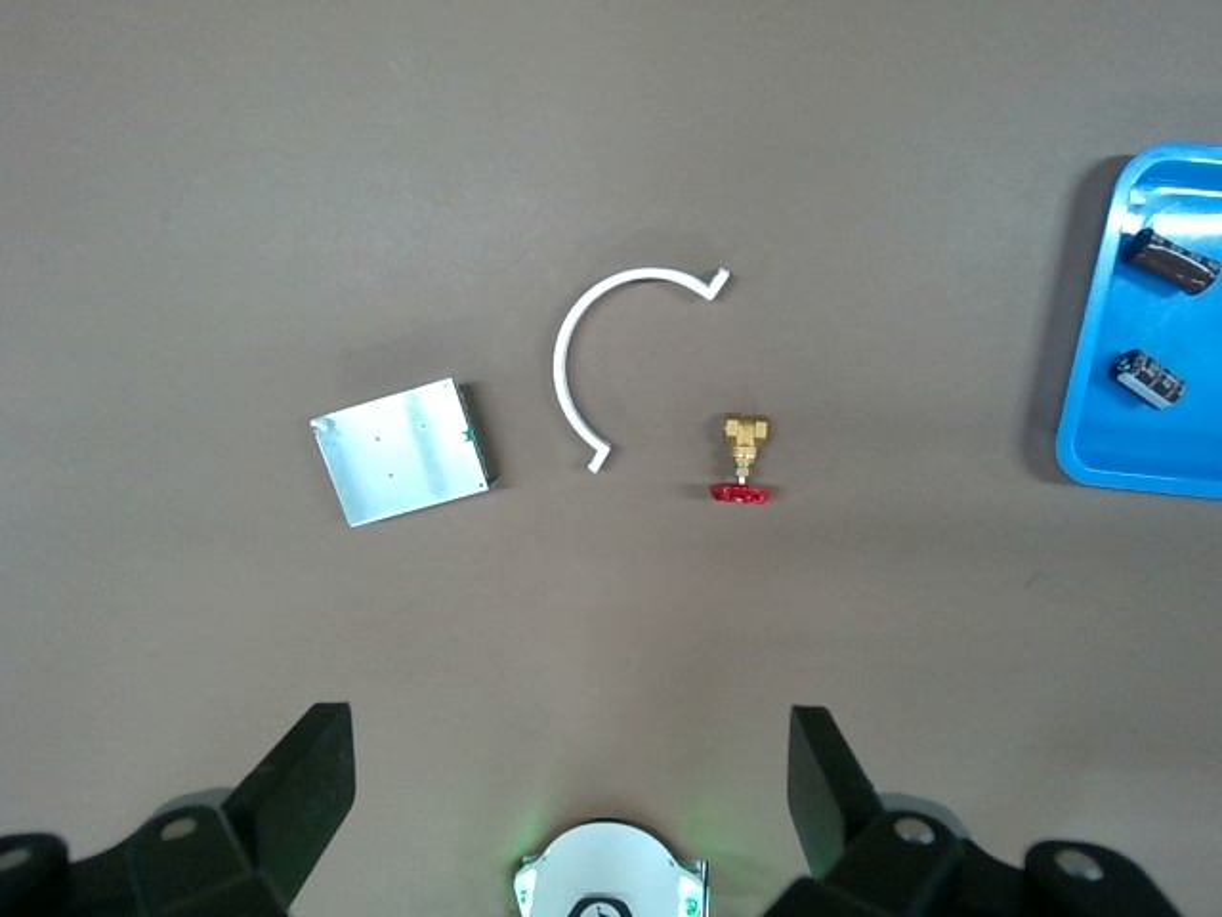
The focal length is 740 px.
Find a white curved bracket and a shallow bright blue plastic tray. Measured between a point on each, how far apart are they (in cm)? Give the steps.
White curved bracket: pixel (707, 291), depth ≈ 59.4 cm
Shallow bright blue plastic tray: pixel (1121, 444), depth ≈ 62.1 cm
Gap in the image plane ≈ 37.5 cm
Depth gap = 62.1 - 59.4 = 2.7 cm
Straight-line distance = sqrt(gap in the image plane^2 + depth gap^2) = sqrt(37.5^2 + 2.7^2) = 37.6 cm
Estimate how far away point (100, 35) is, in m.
0.599
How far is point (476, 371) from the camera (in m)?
0.642
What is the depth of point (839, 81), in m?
0.577
